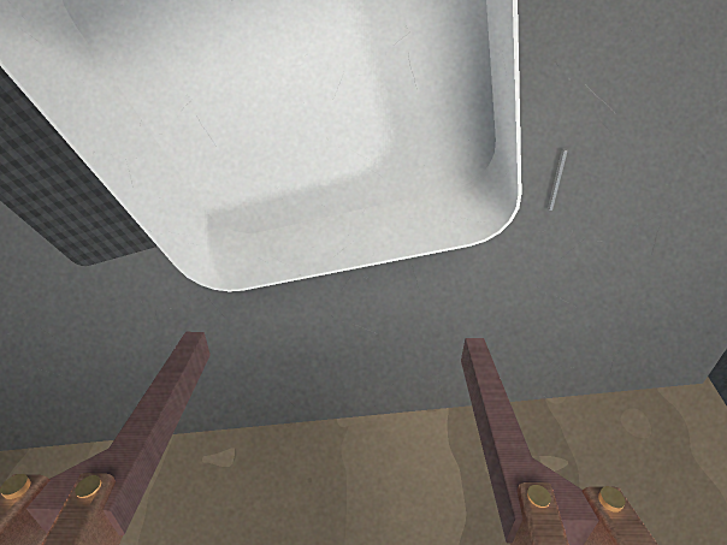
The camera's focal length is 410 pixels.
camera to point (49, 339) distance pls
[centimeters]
It's 56 centimeters away.

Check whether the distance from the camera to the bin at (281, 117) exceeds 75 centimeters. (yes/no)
no

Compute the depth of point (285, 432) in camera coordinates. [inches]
28 inches.

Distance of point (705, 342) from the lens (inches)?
Estimated at 21 inches.

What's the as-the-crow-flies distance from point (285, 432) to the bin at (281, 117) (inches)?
roughly 22 inches

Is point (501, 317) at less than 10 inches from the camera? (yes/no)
no

